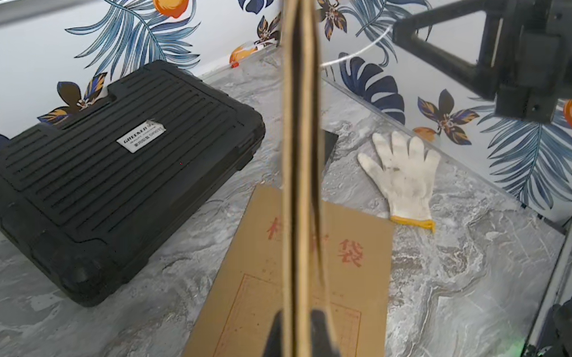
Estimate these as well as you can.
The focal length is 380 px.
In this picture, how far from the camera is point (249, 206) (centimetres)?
Approximately 62.8 centimetres.
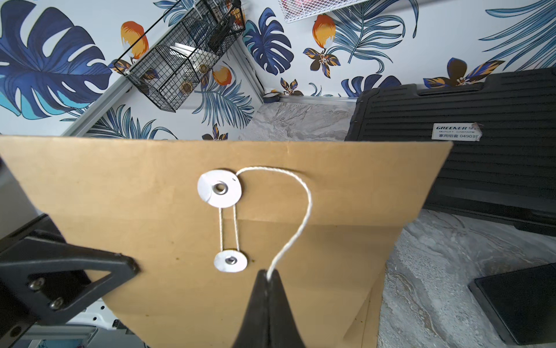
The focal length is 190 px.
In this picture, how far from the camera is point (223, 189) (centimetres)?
Approximately 10.7 centimetres.
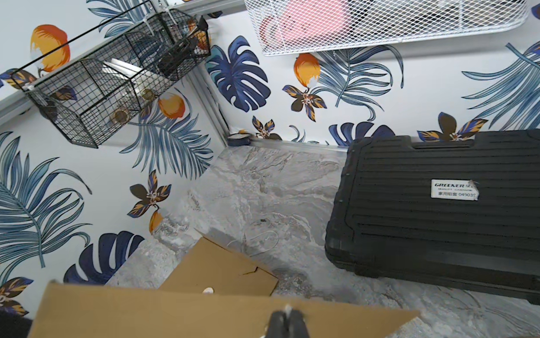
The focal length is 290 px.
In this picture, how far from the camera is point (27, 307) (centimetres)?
Approximately 66.2 centimetres.
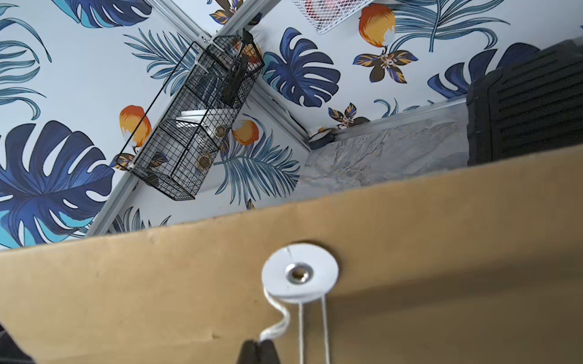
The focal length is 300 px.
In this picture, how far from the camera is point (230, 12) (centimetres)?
Approximately 67.5 centimetres.
